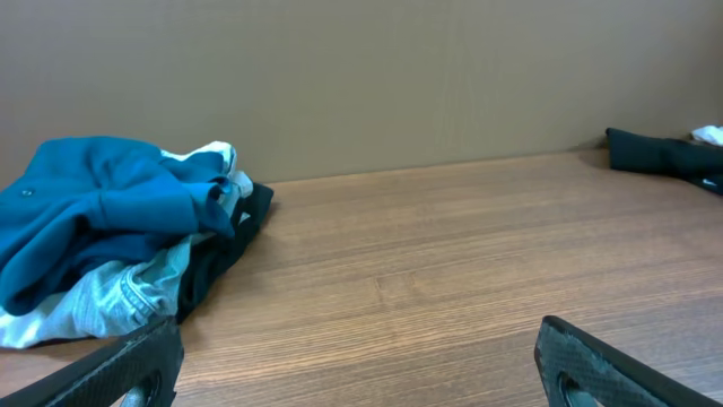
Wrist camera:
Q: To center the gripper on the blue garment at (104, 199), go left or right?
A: left
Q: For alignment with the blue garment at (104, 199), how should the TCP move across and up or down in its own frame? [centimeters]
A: 21.0 cm left and 5.5 cm down
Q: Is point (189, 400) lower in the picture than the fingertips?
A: yes
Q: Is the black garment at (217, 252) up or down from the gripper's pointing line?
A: down
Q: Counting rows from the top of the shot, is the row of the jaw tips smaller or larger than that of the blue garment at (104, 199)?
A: larger
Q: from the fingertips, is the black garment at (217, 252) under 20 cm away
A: no
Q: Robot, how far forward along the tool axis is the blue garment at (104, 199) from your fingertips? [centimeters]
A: 19.7 cm
